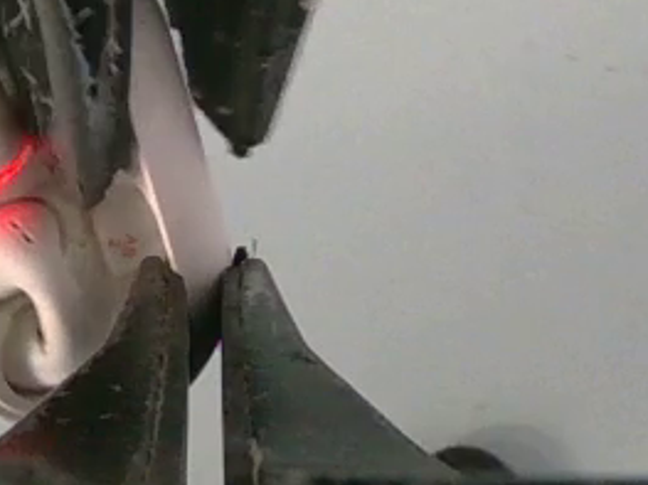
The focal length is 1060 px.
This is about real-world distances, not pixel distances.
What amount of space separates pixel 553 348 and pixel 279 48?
0.281m

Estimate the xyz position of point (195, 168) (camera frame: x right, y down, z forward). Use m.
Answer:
(-0.017, -0.010, 0.135)

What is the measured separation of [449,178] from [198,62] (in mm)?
260

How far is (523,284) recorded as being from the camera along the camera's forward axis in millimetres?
387

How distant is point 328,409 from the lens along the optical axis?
9.4 cm

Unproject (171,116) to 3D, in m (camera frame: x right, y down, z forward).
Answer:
(-0.019, -0.016, 0.131)

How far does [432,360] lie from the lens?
38.6 cm

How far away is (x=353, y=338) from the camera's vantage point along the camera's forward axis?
386mm

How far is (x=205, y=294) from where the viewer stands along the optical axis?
133mm

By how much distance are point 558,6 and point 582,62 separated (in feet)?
0.074

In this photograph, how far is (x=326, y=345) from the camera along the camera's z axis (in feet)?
1.265

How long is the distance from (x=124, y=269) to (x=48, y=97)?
27 mm

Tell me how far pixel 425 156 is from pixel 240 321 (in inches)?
10.92

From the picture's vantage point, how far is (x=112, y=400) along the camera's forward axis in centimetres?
9.3

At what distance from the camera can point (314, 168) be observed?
38.6cm

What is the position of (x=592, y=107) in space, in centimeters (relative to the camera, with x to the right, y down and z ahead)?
(9.5, -4.9, 38.9)

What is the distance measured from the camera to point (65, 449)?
0.267ft
